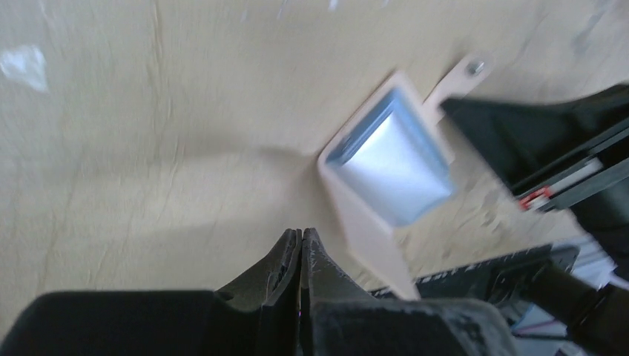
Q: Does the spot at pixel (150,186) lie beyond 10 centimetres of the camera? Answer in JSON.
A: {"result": true}
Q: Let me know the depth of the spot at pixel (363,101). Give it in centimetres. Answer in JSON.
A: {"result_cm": 21.6}
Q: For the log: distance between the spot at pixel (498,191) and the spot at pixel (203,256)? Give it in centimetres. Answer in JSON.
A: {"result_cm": 29.7}
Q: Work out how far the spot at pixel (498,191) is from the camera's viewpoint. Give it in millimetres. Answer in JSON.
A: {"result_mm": 336}
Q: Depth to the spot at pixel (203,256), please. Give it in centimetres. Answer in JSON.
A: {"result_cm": 20.9}
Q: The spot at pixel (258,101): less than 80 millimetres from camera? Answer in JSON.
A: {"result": false}
